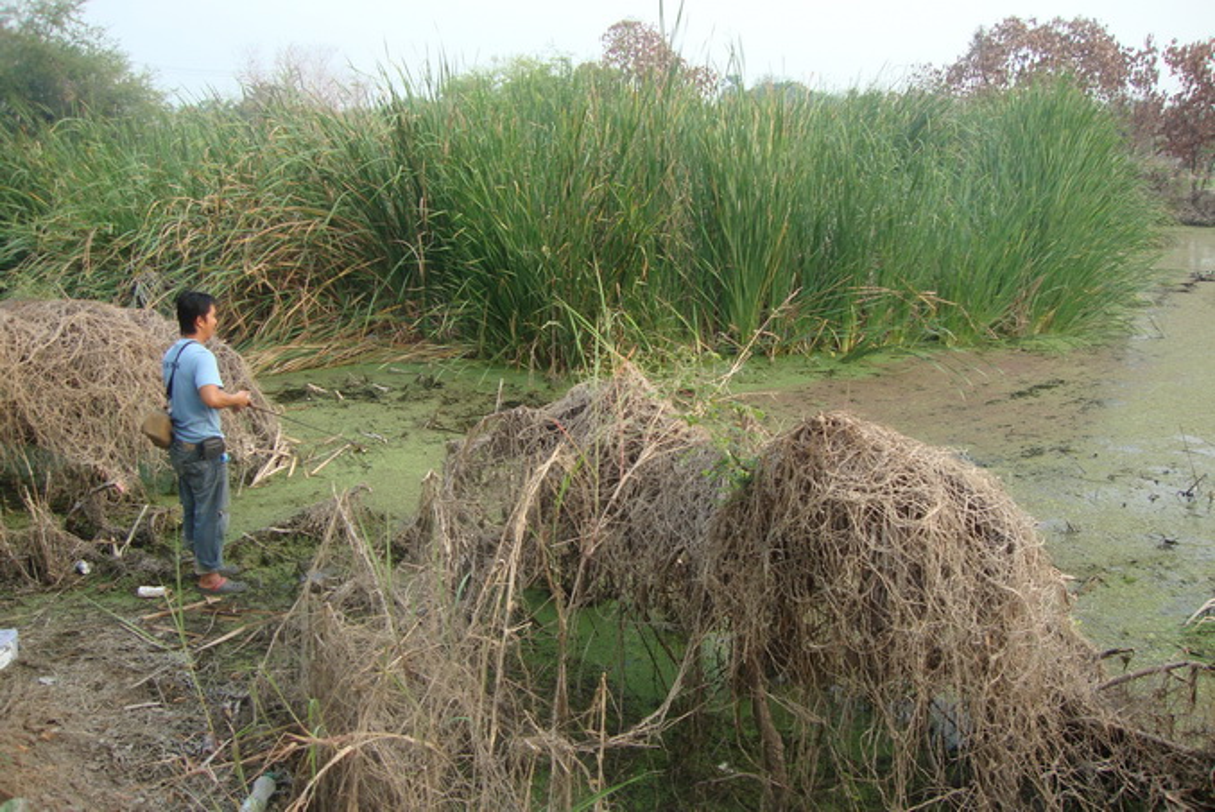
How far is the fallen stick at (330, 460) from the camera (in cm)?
498.6
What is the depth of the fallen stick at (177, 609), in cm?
348.0
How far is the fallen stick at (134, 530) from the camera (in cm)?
400.6
